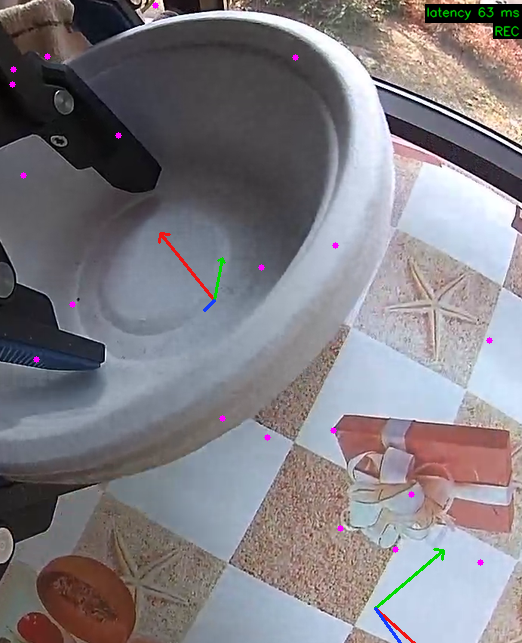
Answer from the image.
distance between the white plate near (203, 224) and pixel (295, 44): 0.068 meters
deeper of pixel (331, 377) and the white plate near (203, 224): Pixel (331, 377)
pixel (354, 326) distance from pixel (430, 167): 0.122 meters
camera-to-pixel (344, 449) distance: 0.210 meters
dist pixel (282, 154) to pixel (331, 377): 0.118 meters
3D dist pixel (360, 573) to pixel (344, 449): 0.059 meters
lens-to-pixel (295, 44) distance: 0.123 meters
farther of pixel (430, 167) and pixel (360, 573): Pixel (430, 167)
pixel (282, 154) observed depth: 0.136 meters
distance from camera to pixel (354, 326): 0.231 meters
